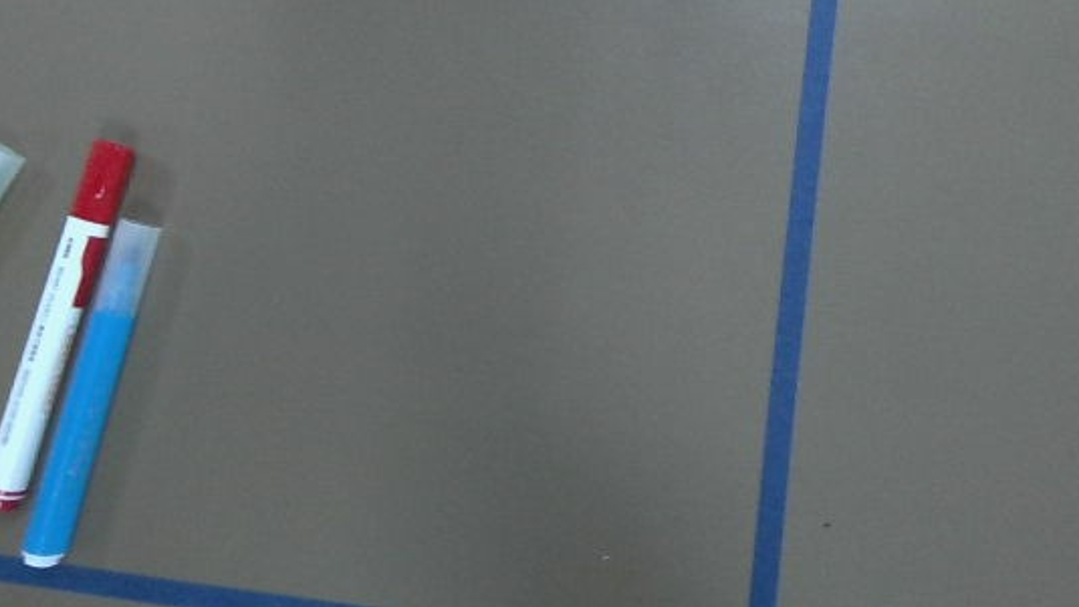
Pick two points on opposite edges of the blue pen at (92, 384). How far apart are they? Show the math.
Actual span: about 13.1 cm
Endpoints: (40, 566), (139, 223)
Span in the image = sqrt((139 - 40)^2 + (566 - 223)^2) = 357 px
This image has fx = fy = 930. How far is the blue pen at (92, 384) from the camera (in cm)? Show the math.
Distance = focal length * actual span / span in the image = 930 * 13.1 / 357 = 34.1 cm
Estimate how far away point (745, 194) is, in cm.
35.9
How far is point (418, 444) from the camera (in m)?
0.355
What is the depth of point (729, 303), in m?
0.356
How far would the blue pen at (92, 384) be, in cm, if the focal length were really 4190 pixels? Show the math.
Distance = focal length * actual span / span in the image = 4190 * 13.1 / 357 = 153.8 cm
